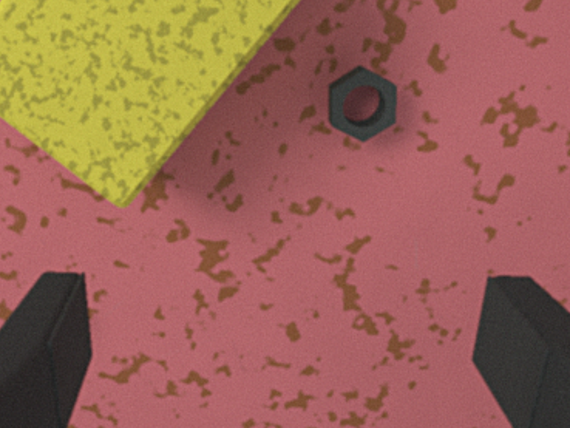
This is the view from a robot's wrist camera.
| the sponge at x=142, y=13 depth (from camera) | 15.4 cm |
| the nut at x=376, y=118 z-depth | 20.0 cm |
| distant one of pixel x=278, y=424, pixel x=99, y=125 | Pixel x=278, y=424 |
| measured distance the sponge at x=142, y=13 to the nut at x=376, y=118 | 8.1 cm |
